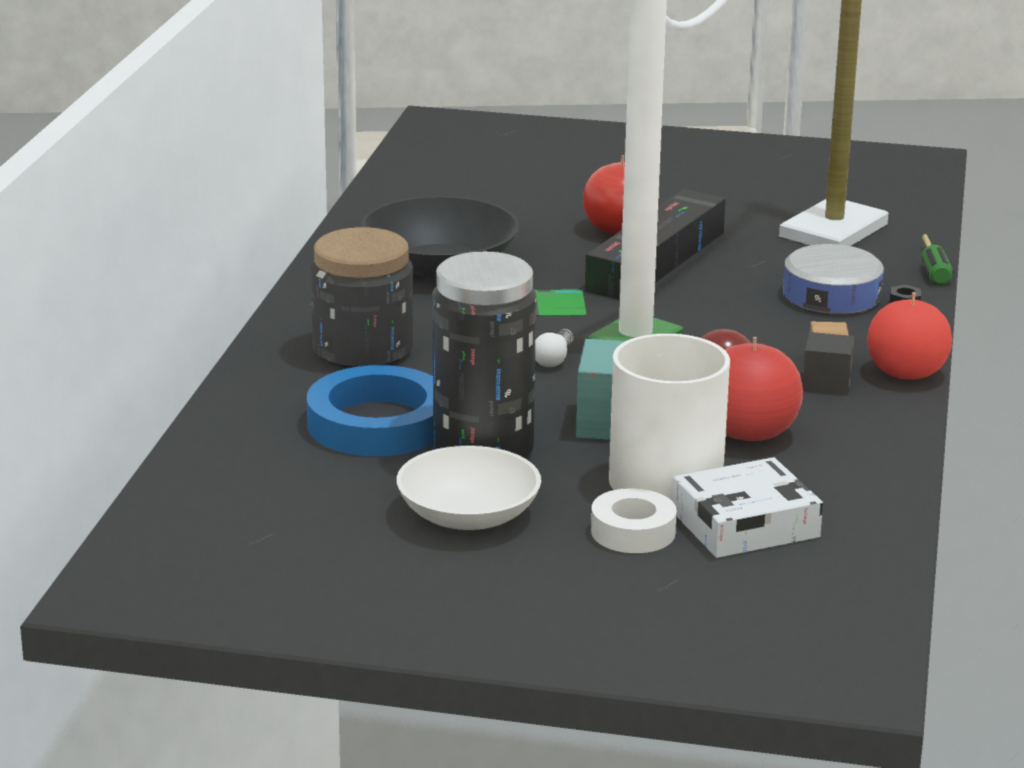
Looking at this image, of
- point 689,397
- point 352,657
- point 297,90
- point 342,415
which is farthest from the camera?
point 297,90

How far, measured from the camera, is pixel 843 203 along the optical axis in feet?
7.057

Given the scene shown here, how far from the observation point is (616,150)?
2362 mm

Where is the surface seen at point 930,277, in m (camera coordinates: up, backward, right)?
(0.094, -2.055, 0.370)

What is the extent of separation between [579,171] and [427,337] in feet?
1.382

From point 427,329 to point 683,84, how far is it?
3.428m

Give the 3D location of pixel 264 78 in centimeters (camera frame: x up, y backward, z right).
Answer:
(30.0, -228.5, -24.3)

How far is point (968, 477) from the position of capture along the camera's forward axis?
12.116ft

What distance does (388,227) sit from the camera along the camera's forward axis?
210.9cm

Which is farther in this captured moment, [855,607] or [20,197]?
[20,197]

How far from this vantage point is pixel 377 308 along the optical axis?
1.862m

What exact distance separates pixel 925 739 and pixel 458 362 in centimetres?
153.8

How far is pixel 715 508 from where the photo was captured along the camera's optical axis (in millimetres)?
1625

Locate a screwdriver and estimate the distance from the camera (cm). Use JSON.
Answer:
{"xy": [936, 263], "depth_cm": 205.2}

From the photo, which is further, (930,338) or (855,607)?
(930,338)

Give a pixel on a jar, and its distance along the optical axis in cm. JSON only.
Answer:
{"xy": [484, 353], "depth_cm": 168.5}

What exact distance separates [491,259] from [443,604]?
286 mm

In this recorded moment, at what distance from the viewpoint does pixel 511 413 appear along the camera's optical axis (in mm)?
1713

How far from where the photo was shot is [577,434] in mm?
1782
